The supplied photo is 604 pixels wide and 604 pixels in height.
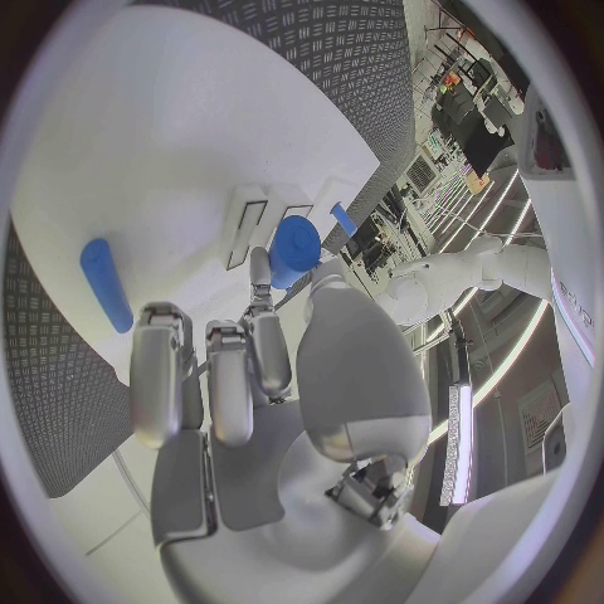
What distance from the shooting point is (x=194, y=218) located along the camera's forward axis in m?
0.085

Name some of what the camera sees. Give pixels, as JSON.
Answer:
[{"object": "blue cylinder", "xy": [106, 283]}]

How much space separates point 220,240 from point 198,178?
5.1 cm

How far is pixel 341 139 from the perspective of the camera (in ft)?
0.423

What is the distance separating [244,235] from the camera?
118mm

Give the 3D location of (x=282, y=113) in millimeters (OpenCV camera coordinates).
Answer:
(-8, -85, 74)

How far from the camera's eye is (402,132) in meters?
0.218

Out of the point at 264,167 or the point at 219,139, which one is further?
the point at 264,167

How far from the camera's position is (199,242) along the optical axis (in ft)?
0.332

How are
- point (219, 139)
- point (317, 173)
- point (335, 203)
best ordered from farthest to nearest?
point (335, 203) → point (317, 173) → point (219, 139)

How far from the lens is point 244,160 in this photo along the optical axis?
8.2 centimetres

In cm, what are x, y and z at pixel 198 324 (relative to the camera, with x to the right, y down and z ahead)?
(-12.1, 2.3, 19.0)

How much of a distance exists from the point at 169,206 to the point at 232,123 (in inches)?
1.77

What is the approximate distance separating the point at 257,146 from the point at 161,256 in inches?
3.01

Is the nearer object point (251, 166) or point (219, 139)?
point (219, 139)

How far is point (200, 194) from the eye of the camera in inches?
3.03

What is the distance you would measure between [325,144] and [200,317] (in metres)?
0.195

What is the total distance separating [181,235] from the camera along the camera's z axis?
0.085 meters
